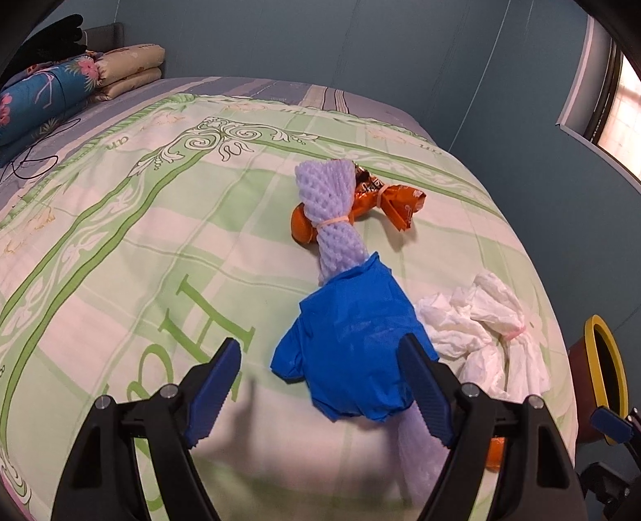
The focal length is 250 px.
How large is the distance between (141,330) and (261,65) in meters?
1.680

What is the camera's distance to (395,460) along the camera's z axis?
11.9 cm

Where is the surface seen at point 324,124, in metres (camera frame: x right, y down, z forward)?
(0.009, -0.310, 0.512)

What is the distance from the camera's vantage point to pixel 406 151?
0.483m

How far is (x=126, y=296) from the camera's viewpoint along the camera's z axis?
0.163 meters

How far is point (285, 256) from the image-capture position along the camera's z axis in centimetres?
23.3

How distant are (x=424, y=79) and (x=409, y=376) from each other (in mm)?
1674

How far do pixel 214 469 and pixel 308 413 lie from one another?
71 millimetres

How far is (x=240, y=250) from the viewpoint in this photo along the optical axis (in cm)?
22.6

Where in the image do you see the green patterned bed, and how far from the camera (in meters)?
(114, 250), 0.191 meters

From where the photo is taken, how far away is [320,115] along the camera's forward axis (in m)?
0.552

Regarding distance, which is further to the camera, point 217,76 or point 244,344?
point 217,76

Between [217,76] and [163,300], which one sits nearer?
[163,300]

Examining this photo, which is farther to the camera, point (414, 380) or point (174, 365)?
point (174, 365)

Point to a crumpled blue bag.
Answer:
[352,353]

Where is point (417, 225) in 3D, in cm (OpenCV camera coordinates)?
(12.9, -4.7, 31.9)

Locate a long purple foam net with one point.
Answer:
[331,213]

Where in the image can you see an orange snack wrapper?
[393,201]

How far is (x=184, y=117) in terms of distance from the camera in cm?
44.5

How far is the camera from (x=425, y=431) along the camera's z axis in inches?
4.32

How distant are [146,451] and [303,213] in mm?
237
